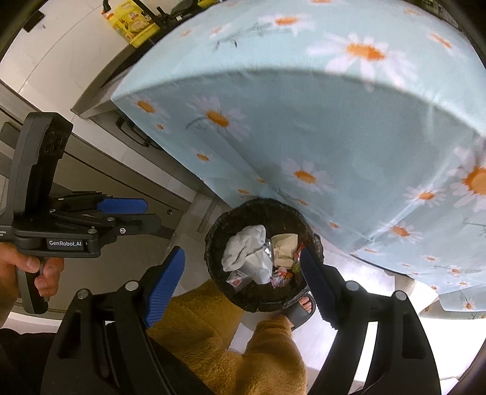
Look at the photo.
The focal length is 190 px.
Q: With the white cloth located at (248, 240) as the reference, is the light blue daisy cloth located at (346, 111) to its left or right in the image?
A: Right.
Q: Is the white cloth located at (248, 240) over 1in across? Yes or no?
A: Yes.
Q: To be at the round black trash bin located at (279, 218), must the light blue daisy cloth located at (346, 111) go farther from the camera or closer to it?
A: Farther.
